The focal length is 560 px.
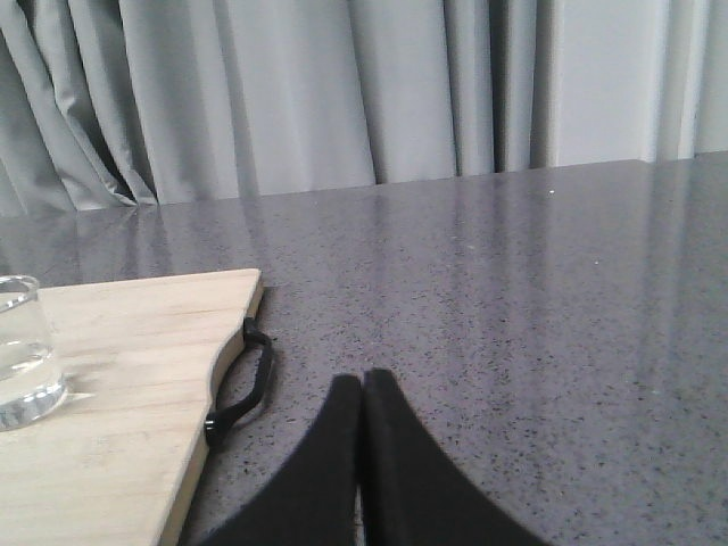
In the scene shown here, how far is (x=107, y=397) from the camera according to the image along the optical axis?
0.922 ft

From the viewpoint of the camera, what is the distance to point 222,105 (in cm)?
73.4

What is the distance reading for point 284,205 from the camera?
27.22 inches

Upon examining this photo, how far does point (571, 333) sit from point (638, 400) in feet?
0.23

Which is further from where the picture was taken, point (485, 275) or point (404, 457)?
point (485, 275)

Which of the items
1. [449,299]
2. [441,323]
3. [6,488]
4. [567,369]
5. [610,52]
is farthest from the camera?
[610,52]

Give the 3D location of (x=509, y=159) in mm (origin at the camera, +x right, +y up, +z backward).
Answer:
(190, 136, -753)

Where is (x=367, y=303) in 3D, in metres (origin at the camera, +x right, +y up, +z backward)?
(0.000, -0.031, -0.403)

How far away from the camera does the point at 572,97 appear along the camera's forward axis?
718 millimetres

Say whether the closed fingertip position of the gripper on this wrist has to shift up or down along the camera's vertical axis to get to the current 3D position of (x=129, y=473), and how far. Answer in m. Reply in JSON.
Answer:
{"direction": "down", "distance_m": 0.054}

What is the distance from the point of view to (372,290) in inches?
16.70

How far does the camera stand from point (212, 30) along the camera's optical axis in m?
0.71

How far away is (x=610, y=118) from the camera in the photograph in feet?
2.39

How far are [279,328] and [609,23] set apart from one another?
0.58m

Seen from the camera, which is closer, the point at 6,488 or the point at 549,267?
the point at 6,488

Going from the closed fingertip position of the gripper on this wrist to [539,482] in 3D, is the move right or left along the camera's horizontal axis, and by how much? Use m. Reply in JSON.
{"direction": "right", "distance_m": 0.068}

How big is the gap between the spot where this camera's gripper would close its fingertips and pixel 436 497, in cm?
4.6

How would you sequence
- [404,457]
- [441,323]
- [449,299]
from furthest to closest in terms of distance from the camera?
[449,299] > [441,323] > [404,457]

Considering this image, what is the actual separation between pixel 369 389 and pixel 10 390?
0.24 metres

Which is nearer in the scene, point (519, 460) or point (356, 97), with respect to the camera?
point (519, 460)

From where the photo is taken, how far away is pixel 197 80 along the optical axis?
72.3 centimetres

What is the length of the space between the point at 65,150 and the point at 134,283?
388 mm

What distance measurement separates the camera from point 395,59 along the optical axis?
703 millimetres

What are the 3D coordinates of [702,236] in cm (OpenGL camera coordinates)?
(28.0, 2.1, -47.1)

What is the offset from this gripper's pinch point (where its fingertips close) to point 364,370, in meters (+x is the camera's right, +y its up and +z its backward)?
(-0.003, -0.031, -0.201)

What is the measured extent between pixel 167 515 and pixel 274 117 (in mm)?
611

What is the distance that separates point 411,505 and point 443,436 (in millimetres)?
197
